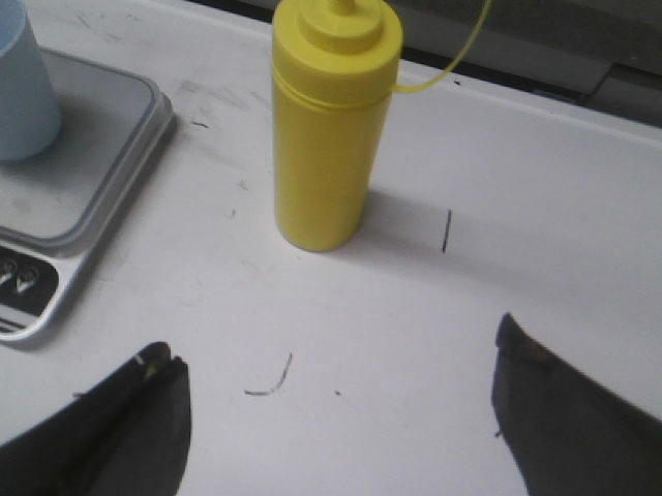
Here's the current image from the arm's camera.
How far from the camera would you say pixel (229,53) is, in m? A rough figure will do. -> Its depth is about 0.45 m.
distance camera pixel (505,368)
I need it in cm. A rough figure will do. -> Close to 11 cm.
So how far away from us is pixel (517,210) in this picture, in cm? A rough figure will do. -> That's 40 cm.
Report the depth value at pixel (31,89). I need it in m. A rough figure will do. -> Around 0.29 m.
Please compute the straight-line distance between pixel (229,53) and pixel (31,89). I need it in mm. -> Looks like 194 mm.
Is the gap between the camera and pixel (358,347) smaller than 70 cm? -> yes
